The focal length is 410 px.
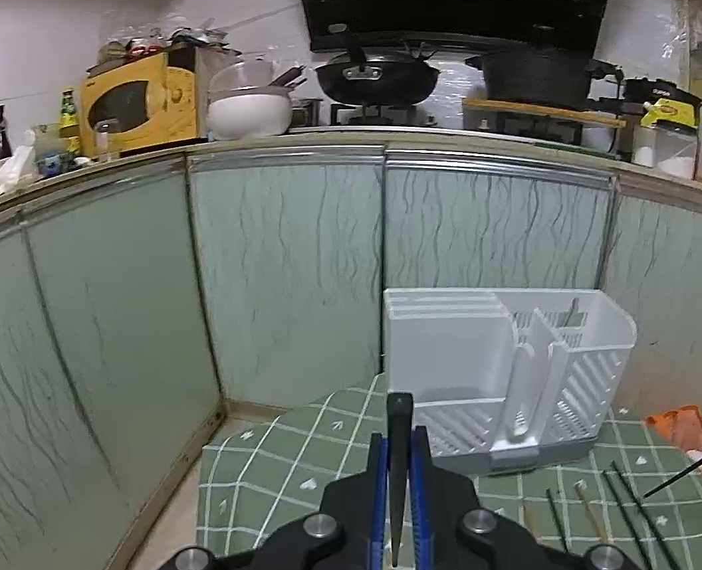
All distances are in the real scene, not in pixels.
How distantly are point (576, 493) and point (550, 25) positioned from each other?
121.9 cm

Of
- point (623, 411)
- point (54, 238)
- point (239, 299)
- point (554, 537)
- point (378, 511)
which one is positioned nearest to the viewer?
point (378, 511)

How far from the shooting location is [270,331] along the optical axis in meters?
0.973

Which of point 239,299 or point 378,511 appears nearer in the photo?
point 378,511

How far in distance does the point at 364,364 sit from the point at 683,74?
141.6 centimetres

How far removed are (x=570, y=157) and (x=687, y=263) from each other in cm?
34.5

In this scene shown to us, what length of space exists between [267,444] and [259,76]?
0.745 metres

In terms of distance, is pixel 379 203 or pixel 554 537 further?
pixel 379 203

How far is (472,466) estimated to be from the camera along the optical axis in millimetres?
376

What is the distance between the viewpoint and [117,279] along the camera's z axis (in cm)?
69.4

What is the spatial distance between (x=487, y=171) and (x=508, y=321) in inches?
18.90

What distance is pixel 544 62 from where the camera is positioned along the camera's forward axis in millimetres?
795

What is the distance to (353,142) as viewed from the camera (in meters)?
0.770

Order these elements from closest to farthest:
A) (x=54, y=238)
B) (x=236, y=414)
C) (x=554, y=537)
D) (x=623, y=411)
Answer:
(x=554, y=537) → (x=623, y=411) → (x=54, y=238) → (x=236, y=414)

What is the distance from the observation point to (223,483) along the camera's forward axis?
387mm

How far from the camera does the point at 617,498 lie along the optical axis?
1.066 ft

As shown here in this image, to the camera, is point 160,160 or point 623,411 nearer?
point 623,411

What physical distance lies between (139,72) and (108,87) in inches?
5.33

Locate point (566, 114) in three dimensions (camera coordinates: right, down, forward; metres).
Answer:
(0.475, -0.413, 0.789)

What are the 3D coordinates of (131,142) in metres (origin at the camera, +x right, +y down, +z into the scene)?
(-0.648, -0.438, 1.031)

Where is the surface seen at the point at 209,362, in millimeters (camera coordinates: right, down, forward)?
(-385, 197, 1041)

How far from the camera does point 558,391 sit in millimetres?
339

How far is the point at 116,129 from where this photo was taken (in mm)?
1010
